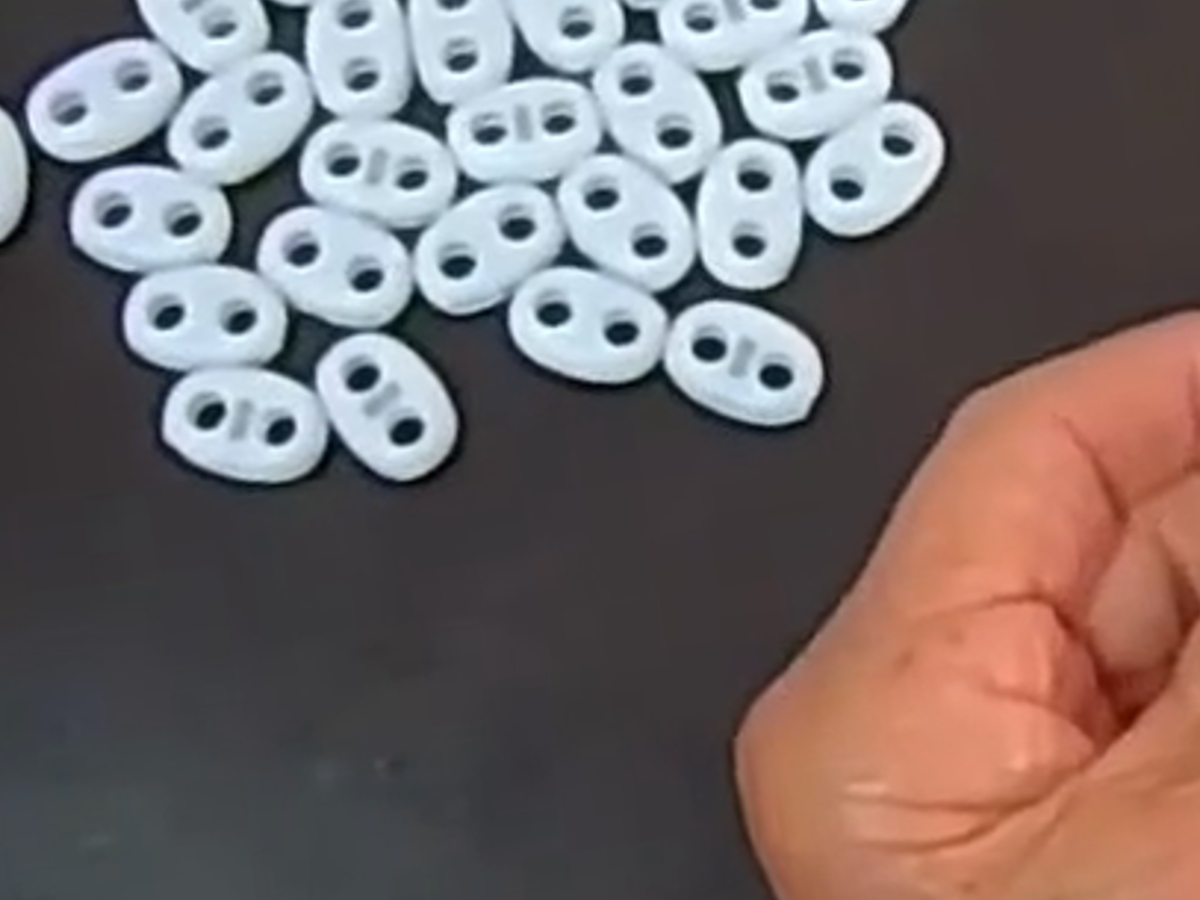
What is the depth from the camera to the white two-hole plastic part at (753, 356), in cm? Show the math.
Opposite edges: (661, 363), (823, 363)
True size across the line of sight ≈ 2.3 cm
Size in pixels = 823 − 661 = 162 px
Focal length ≈ 2280 px
Depth = focal length × true size ÷ size in pixels = 2280 × 2.3 ÷ 162 = 32.4 cm
